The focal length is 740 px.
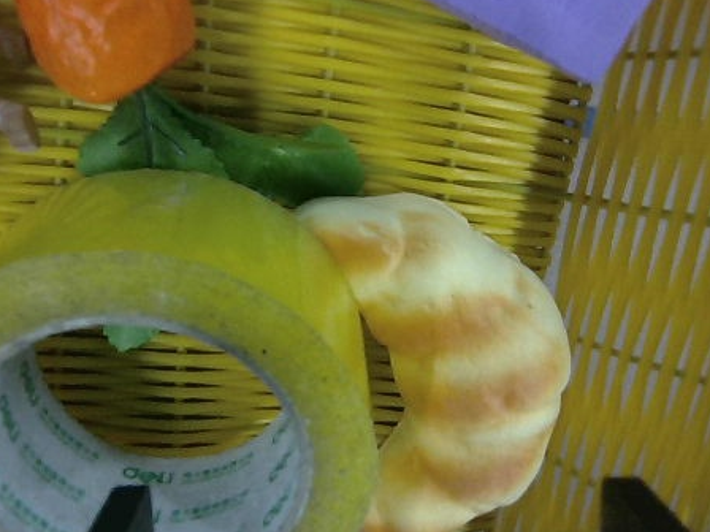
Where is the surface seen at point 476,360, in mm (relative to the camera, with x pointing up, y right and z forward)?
(-25, 32, 197)

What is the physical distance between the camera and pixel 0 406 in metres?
0.18

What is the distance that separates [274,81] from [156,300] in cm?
7.8

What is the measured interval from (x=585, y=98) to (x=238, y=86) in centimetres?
10.3

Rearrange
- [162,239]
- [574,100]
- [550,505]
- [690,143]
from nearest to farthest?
[162,239], [690,143], [574,100], [550,505]

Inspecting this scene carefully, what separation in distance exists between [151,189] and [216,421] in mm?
92

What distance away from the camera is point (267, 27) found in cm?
19.3

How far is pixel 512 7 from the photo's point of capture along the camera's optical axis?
0.14 m

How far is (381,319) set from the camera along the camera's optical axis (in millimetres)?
199

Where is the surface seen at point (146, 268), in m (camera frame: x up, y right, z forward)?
(0.000, -0.042, 0.147)

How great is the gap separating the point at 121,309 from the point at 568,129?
0.14m

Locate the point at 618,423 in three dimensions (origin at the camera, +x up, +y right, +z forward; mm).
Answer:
(-47, 79, 228)

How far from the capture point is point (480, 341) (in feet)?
0.64

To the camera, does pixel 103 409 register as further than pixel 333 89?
Yes

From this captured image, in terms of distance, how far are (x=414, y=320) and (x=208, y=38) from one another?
0.302 feet

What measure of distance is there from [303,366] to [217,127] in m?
0.07

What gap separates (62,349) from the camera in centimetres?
21.7

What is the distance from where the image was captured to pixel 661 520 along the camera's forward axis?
130mm

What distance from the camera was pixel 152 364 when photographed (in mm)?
225

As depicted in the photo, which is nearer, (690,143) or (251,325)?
(251,325)

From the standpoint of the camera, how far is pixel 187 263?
14.7 centimetres

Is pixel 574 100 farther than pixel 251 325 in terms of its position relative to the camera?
Yes

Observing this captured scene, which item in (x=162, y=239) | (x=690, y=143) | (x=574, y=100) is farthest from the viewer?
(x=574, y=100)
